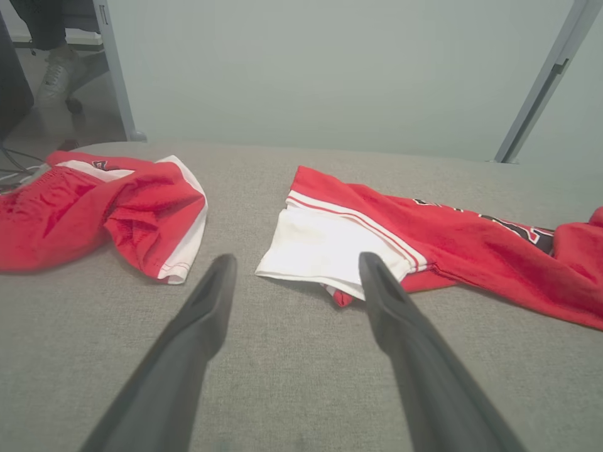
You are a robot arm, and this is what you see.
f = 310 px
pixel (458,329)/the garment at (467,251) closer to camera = Pixel (458,329).
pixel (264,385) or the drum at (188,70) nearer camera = No drum visible.
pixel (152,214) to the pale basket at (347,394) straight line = Not in frame.
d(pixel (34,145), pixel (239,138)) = 105.8 cm.
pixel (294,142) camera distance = 81.7 cm.
